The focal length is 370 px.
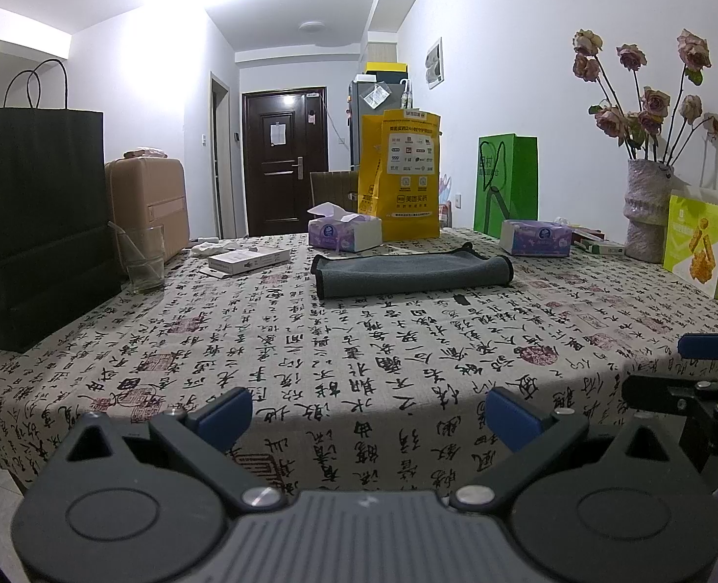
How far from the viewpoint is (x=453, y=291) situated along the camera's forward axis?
507 millimetres

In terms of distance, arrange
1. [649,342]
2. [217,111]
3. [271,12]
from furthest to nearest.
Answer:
[217,111], [271,12], [649,342]

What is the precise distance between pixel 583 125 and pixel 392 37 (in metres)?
3.337

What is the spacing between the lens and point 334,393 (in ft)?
0.917

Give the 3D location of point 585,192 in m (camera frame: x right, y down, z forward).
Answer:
(0.763, -0.343, 1.034)

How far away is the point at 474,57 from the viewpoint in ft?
5.564

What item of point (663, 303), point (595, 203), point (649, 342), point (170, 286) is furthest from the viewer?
point (595, 203)

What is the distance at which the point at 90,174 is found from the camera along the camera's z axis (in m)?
0.448

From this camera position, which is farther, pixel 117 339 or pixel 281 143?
pixel 281 143

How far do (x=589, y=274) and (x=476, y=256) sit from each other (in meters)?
0.220

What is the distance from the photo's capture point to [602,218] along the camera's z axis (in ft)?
3.170

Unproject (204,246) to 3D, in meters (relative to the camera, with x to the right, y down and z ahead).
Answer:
(-0.361, -0.107, 0.800)

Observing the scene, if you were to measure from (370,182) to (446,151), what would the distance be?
176.7cm

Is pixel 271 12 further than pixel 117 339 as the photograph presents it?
Yes

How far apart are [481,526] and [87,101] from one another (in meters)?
2.709

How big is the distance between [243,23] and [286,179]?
225.2cm

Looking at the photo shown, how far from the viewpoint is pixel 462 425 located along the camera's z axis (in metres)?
0.266

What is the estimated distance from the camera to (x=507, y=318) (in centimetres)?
41.0

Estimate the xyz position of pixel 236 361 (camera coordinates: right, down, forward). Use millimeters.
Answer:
(-117, 66, 332)

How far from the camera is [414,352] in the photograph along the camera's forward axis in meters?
0.342

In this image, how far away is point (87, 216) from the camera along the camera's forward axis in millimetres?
452

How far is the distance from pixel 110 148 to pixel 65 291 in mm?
2362

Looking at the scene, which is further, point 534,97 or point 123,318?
point 534,97
